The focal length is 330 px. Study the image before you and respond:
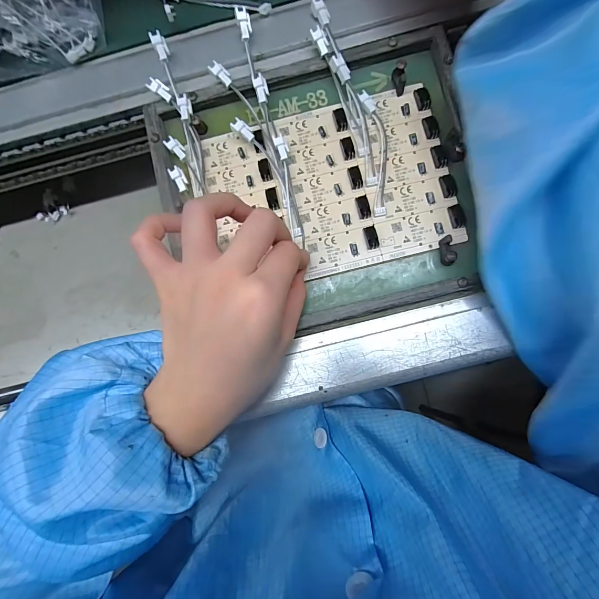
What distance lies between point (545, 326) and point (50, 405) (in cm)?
29.4

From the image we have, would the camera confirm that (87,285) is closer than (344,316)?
No

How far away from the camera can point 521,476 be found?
0.679 ft

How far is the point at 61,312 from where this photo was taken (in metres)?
0.385

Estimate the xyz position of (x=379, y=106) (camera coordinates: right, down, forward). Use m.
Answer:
(0.064, -0.152, 0.258)

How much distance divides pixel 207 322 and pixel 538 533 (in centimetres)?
22.0

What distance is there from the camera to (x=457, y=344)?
225 millimetres

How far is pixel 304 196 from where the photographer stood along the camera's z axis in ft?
0.840

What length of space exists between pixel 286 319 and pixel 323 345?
47mm

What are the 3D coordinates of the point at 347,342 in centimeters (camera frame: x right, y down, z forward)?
(3.5, 3.1, 23.5)

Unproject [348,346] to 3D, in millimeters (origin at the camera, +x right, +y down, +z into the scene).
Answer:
(36, 34, 234)

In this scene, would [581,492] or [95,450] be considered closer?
[95,450]

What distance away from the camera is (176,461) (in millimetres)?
178

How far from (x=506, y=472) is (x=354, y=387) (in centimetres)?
11.7

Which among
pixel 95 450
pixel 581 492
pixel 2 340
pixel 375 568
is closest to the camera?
pixel 95 450

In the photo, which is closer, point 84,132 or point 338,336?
point 338,336

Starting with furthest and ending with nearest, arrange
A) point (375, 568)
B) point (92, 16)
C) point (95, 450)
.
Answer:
point (92, 16), point (375, 568), point (95, 450)

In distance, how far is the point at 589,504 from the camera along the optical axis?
0.171m

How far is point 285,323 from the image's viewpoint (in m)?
0.201

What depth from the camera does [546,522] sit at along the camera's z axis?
17.7cm

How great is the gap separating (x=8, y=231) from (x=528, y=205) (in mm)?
518

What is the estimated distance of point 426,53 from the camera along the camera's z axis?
0.844 ft

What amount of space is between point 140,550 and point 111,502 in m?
0.106
